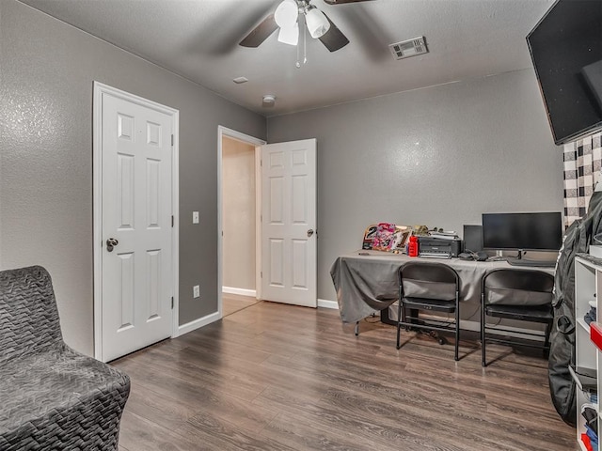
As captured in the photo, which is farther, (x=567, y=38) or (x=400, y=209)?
(x=400, y=209)

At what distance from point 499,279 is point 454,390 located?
99 cm

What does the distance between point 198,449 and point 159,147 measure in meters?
2.42

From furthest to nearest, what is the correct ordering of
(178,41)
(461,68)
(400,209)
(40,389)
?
(400,209), (461,68), (178,41), (40,389)

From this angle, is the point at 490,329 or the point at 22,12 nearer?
the point at 22,12

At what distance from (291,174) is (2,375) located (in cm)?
325

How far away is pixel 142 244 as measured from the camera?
2754 mm

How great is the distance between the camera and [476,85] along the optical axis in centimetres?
316

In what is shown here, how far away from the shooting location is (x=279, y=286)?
416 centimetres

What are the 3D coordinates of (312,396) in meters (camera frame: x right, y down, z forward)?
(0.08, 1.11, 2.01)

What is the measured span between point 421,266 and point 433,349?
74 centimetres

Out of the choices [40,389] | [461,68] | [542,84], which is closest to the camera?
[40,389]

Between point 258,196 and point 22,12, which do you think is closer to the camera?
point 22,12

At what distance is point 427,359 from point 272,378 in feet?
4.14

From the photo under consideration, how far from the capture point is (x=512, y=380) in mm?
2191

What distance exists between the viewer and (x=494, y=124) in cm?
309

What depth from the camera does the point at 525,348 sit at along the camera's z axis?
8.94 feet

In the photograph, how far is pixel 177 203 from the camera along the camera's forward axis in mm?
3061

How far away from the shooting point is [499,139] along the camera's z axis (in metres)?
3.08

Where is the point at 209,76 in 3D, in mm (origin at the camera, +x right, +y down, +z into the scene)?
(-912, -1482, 3094)

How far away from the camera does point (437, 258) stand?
2869 mm

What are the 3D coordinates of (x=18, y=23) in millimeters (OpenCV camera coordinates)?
(-1803, -1293, 1985)

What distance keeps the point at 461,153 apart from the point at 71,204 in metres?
3.54
